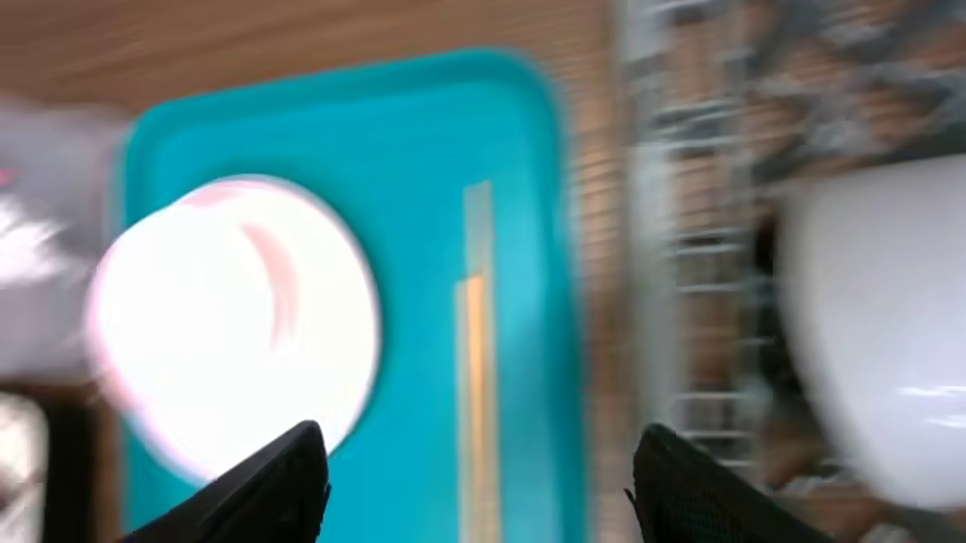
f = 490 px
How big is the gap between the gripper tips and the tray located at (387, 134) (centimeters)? 23.9cm
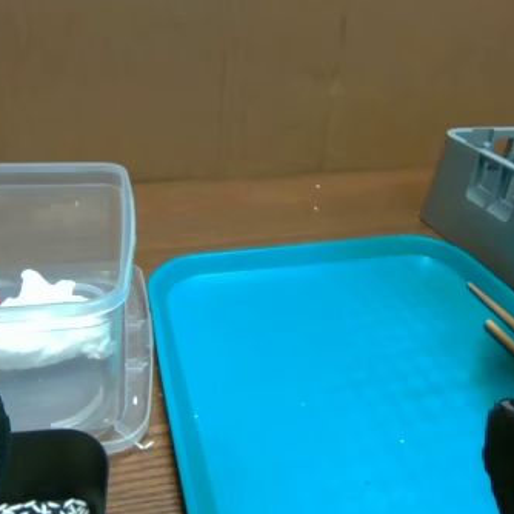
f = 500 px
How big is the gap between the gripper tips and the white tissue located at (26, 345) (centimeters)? 18.5cm
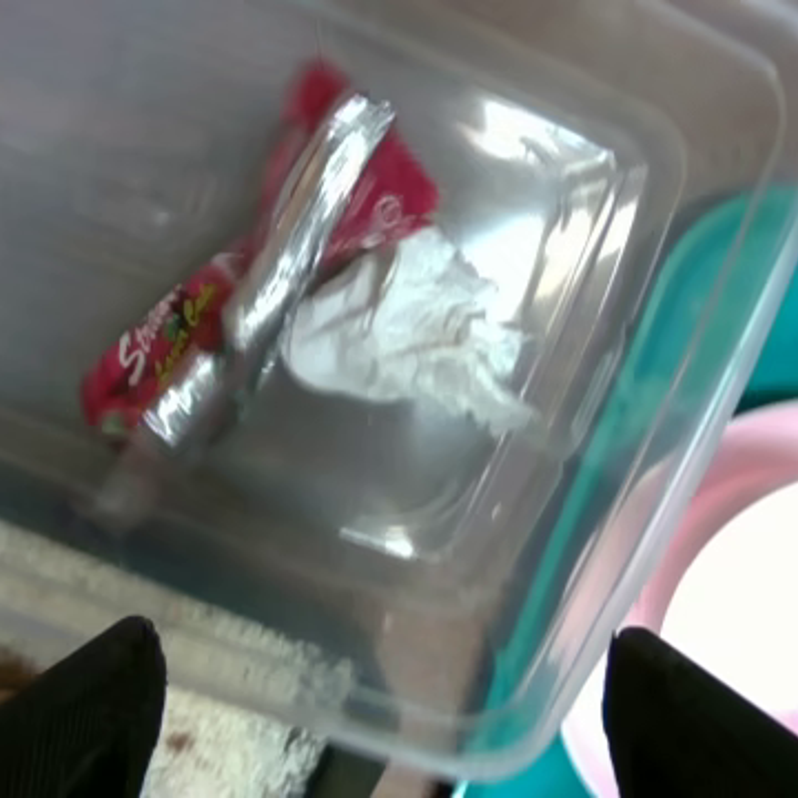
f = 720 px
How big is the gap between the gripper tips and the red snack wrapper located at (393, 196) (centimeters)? 14.7cm
